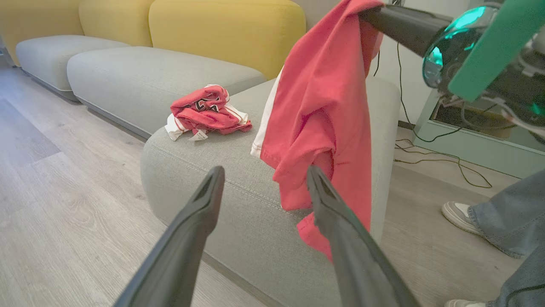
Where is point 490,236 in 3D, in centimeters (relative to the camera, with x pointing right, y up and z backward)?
(70.4, -28.9, -61.6)

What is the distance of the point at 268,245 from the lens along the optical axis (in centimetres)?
36.0

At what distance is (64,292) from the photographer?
19.01 inches

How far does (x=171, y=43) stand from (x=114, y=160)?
967mm

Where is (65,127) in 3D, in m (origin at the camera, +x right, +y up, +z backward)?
(-1.177, 0.110, -1.152)

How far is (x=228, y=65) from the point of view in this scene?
1.076 meters

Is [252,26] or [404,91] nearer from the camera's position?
[252,26]

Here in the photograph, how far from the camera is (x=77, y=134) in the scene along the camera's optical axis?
3.589 ft

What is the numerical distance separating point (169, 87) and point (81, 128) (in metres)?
0.786

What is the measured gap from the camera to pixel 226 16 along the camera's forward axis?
1.151m

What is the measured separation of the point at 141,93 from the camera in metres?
0.860

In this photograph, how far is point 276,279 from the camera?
38.9 cm

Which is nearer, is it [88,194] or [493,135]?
[88,194]

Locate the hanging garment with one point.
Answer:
[324, 106]

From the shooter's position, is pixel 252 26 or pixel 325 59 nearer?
pixel 325 59

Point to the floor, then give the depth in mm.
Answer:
(427, 192), 891 mm

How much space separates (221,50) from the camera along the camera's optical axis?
4.136ft

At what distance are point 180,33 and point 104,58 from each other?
1.661ft

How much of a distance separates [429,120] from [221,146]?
1226 mm
